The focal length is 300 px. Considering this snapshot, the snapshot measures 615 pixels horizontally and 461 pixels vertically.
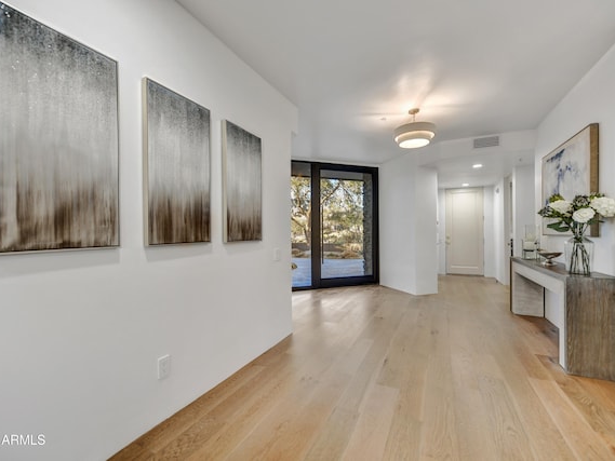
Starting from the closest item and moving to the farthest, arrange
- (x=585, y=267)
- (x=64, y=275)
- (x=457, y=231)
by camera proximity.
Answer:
(x=64, y=275) → (x=585, y=267) → (x=457, y=231)

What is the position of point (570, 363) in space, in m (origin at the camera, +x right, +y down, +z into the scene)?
(2.01, 1.01, 2.21)

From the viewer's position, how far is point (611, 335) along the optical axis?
82.1 inches

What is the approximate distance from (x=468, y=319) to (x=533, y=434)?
2.28 meters

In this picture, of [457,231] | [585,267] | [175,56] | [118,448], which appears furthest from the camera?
[457,231]

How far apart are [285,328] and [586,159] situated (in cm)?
317

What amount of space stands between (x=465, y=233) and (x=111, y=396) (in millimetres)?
7546

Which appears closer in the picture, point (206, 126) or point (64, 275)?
point (64, 275)

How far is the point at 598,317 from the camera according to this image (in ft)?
6.97

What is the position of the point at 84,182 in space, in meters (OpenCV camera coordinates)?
(-0.97, -0.21, 1.31)

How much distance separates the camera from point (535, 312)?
3770mm

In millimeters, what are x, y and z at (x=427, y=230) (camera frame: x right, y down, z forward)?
(2105, 0, 5127)

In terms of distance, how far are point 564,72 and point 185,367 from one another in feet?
12.5

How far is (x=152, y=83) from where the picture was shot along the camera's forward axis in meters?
1.64

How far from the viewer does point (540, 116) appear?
3458 mm

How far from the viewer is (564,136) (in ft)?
9.90

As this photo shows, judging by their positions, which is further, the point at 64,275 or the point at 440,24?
the point at 440,24

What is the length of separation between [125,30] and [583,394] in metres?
3.50

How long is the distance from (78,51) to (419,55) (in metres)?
2.20

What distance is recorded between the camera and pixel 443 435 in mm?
1573

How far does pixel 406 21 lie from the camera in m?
1.93

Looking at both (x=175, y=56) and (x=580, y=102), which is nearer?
(x=175, y=56)

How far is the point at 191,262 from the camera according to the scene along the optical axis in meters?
1.92
